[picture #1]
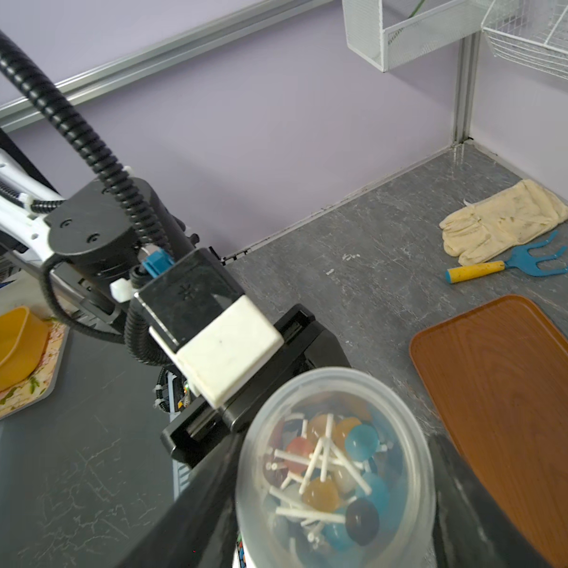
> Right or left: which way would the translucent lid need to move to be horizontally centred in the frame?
left
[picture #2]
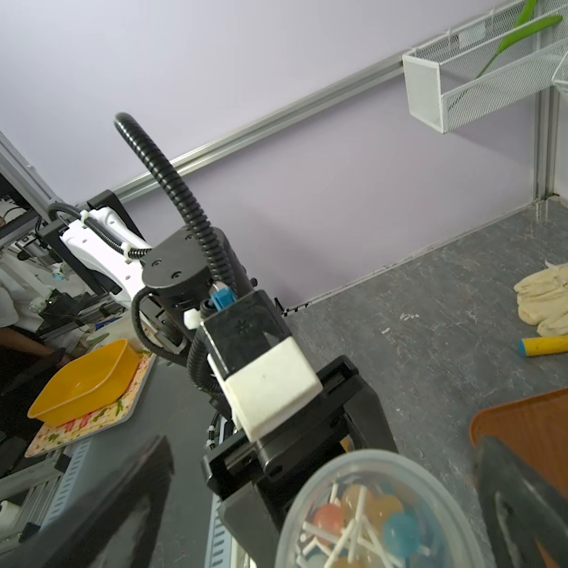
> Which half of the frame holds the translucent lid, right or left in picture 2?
right
